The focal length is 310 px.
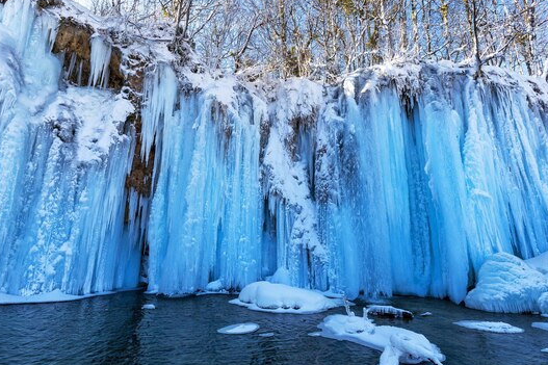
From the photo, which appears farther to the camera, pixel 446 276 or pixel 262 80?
pixel 262 80

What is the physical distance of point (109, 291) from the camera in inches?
342

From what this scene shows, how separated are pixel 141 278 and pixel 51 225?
12.9 feet

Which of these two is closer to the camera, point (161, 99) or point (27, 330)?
point (27, 330)

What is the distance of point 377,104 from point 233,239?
20.6 ft

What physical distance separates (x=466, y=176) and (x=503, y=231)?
170 cm

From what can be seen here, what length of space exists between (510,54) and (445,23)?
624 centimetres

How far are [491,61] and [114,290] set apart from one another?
56.7 feet

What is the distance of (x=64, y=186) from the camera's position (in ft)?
24.8

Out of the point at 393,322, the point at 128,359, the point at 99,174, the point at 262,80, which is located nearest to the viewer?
the point at 128,359

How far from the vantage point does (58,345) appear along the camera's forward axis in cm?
418

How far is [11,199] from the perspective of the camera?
6.61 meters

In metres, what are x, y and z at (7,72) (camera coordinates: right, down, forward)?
(-6.21, -2.57, 7.08)

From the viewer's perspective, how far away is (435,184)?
9084 millimetres

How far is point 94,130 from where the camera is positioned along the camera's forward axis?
27.7 feet

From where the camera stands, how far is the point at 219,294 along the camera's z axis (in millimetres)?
8691

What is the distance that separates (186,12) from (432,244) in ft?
38.0

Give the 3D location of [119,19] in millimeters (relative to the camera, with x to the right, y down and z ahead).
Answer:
(-4902, -5168, 9649)

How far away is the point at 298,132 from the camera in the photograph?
11136mm

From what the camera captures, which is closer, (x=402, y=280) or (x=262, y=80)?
(x=402, y=280)

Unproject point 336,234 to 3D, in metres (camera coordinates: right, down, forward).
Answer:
(1.87, 1.55, 9.43)

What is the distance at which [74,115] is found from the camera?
831 centimetres

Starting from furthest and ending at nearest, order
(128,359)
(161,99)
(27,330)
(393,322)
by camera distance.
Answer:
1. (161,99)
2. (393,322)
3. (27,330)
4. (128,359)
